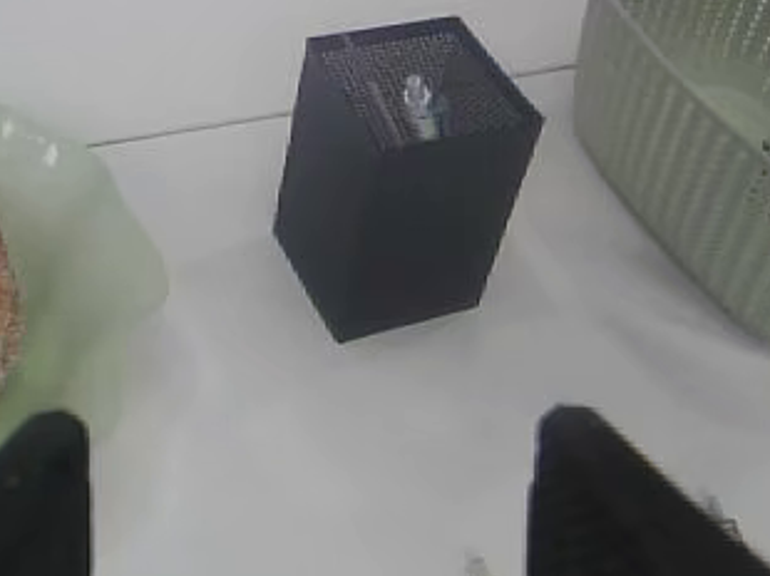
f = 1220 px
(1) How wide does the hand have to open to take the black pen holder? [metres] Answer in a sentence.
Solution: Measured across, the black pen holder comes to 0.094m.
